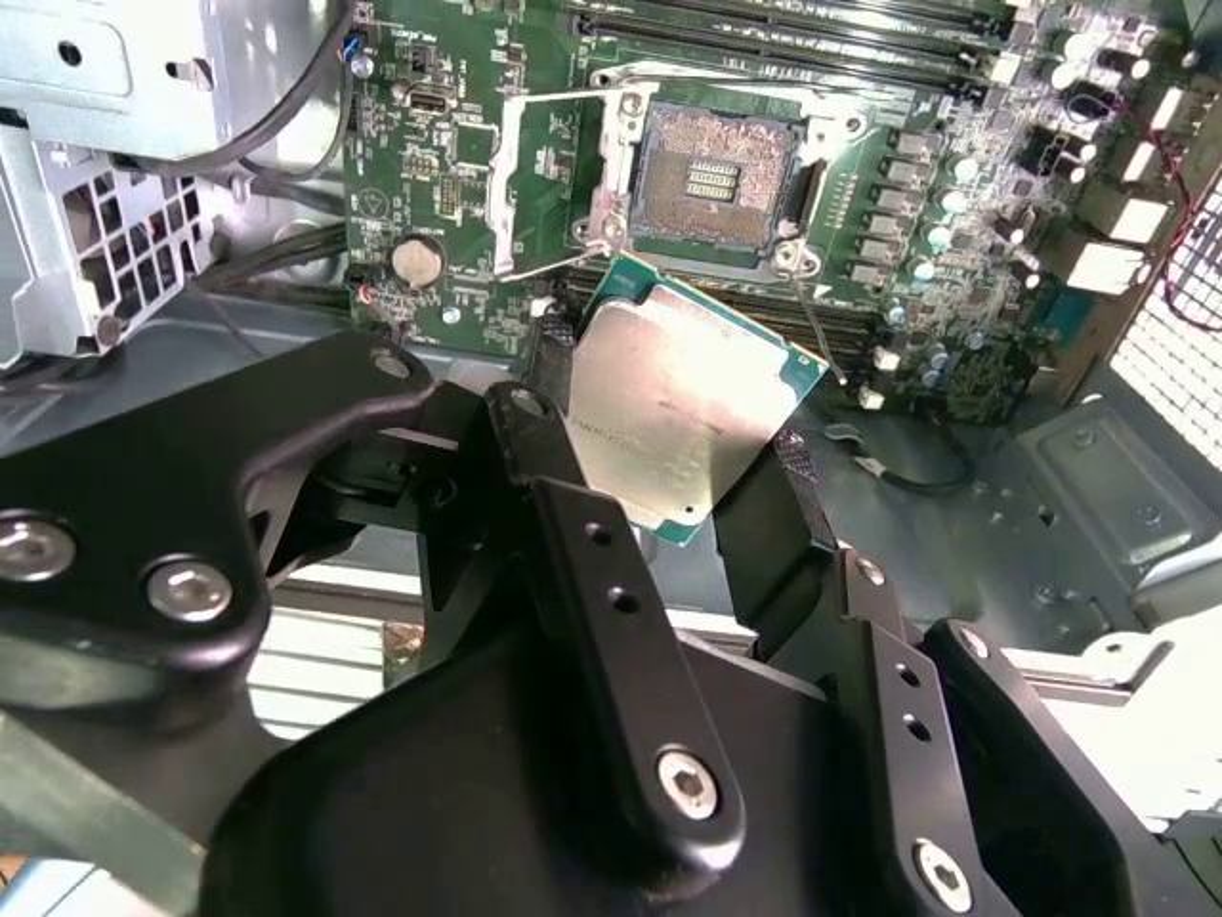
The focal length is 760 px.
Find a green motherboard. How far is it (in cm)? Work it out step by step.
Position in the image: (927, 182)
Opposite edges: (350, 212), (1173, 212)
Size in pixels = 1173 - 350 = 823 px
True size ~ 30.9 cm
Depth = focal length * true size / size in pixels = 760 * 30.9 / 823 = 28.5 cm
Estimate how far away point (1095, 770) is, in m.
0.10
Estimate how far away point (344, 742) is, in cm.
6.1
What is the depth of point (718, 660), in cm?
9.0
